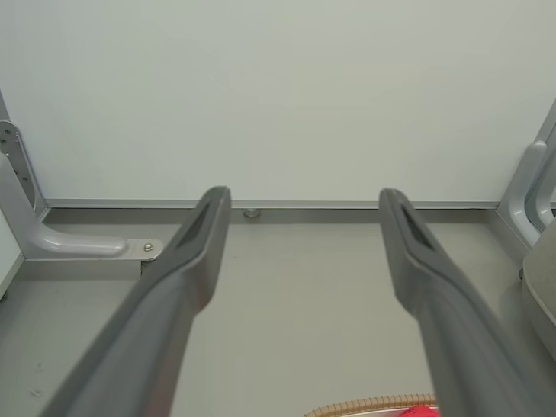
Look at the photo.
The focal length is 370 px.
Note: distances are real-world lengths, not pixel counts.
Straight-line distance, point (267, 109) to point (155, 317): 62.5 cm.
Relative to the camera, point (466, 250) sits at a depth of 83.0 cm.
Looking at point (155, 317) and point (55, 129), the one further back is point (55, 129).
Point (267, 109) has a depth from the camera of 66.4 cm.
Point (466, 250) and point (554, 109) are 34.6 cm apart.
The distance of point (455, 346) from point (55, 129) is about 75.0 cm.
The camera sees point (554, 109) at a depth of 70.4 cm.
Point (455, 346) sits 6.8 cm from the camera.
